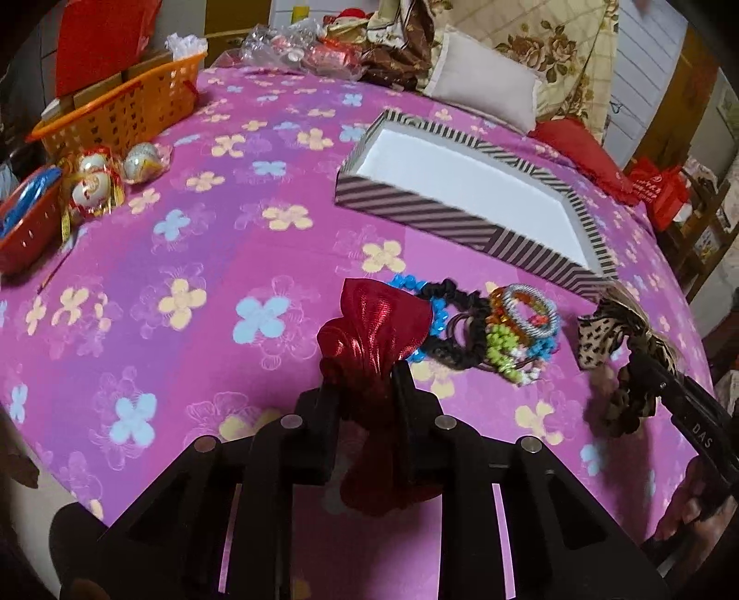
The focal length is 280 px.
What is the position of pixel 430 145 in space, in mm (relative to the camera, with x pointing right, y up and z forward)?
(97, 232, 370)

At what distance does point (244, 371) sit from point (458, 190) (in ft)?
0.970

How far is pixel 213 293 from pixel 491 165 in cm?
41.4

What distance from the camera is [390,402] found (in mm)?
98

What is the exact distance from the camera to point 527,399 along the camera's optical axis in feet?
0.576

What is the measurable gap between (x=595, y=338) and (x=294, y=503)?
253 millimetres

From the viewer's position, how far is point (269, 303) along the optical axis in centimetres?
18.4

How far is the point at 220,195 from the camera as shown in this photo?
9.39 inches

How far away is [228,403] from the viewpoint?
0.143 meters

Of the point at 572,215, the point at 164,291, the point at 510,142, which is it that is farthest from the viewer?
the point at 510,142

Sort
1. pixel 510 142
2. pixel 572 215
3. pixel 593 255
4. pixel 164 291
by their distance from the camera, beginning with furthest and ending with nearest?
pixel 510 142, pixel 572 215, pixel 593 255, pixel 164 291

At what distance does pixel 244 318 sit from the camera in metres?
0.174

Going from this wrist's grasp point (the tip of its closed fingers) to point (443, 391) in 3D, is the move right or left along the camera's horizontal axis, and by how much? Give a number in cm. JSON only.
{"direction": "right", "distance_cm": 5.0}

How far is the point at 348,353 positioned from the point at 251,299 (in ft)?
0.350

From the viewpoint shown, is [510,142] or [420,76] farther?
[420,76]

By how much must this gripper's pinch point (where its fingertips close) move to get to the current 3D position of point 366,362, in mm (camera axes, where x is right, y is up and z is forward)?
(1, 12, -25)

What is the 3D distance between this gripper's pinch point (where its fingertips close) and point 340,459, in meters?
0.053

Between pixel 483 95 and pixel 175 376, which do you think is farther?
pixel 483 95

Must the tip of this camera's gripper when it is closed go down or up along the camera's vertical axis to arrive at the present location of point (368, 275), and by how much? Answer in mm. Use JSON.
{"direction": "up", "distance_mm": 55}

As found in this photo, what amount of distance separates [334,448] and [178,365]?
13.1 cm

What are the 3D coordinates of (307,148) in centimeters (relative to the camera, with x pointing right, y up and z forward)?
(-7.1, 18.8, 31.0)

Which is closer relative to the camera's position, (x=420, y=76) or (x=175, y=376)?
(x=175, y=376)

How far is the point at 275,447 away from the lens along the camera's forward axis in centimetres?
6.3

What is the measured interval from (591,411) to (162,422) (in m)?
0.322

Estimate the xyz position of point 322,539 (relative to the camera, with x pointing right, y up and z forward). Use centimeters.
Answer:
(-2.2, -12.4, 10.9)

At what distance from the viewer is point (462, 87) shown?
0.687 meters

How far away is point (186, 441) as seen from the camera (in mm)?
123
